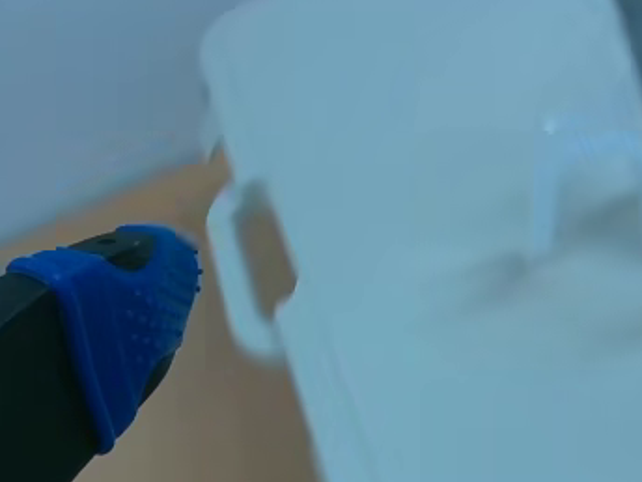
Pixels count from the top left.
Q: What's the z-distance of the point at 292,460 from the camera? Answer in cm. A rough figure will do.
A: 61
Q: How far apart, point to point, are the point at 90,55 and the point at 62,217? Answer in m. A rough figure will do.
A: 0.22
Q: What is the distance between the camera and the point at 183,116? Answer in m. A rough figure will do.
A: 0.87
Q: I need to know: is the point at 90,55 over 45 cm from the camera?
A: yep
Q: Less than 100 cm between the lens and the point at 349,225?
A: yep
